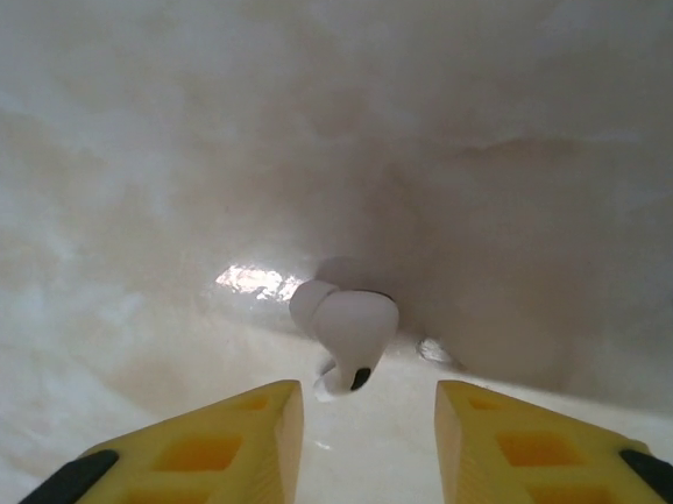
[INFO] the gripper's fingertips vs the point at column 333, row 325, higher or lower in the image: Lower.
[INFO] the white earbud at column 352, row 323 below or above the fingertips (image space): Above.
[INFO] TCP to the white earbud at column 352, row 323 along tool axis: 1.0 cm.
